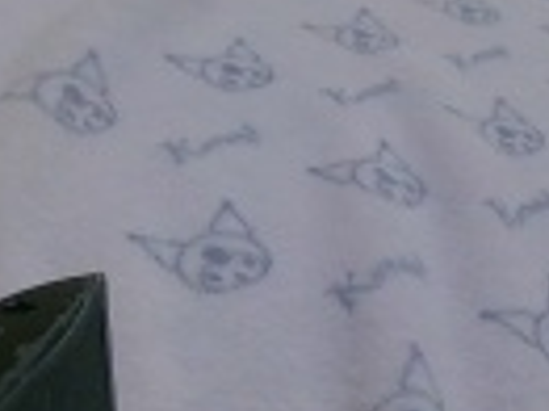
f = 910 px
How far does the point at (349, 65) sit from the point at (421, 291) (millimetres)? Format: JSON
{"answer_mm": 103}
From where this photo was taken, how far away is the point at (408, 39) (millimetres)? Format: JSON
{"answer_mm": 304}
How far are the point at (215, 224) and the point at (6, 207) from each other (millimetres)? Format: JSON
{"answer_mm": 45}
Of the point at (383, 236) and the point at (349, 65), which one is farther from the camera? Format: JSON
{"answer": "point at (349, 65)"}
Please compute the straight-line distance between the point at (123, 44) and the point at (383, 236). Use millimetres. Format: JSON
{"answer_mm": 103}
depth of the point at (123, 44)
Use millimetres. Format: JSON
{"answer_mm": 270}
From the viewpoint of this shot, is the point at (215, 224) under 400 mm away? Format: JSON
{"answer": true}
